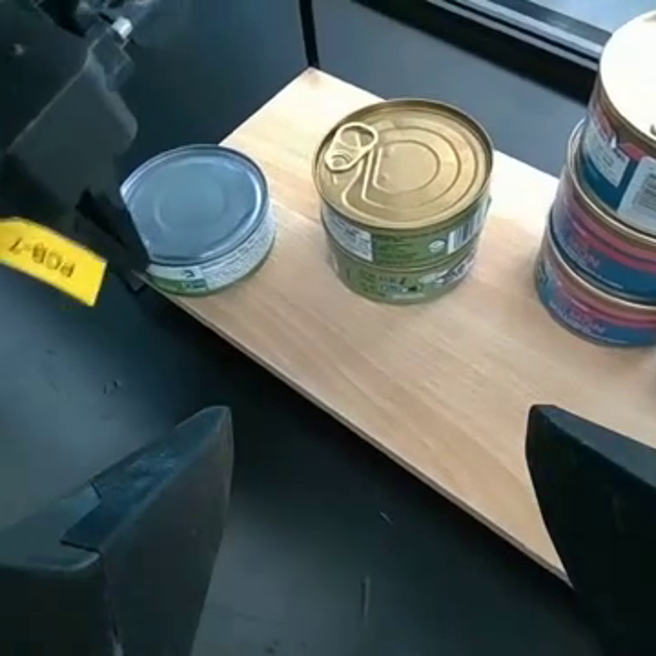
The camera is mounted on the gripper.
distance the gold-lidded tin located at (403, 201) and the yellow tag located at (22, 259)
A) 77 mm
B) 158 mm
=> B
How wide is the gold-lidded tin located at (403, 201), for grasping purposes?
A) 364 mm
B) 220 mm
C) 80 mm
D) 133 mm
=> C
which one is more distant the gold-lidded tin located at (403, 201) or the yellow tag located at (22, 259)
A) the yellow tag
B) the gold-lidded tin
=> B
